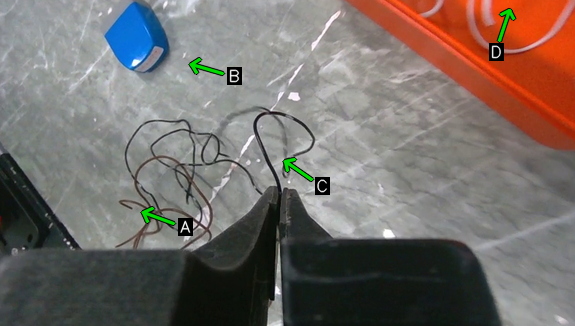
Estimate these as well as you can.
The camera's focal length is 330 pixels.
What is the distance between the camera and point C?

Approximately 23.4 centimeters.

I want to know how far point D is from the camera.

Approximately 17.1 centimeters.

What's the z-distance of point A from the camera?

Approximately 29.4 centimeters.

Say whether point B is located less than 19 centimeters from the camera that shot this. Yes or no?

No.

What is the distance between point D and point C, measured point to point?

Approximately 16.1 centimeters.

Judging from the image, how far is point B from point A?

Approximately 13.8 centimeters.

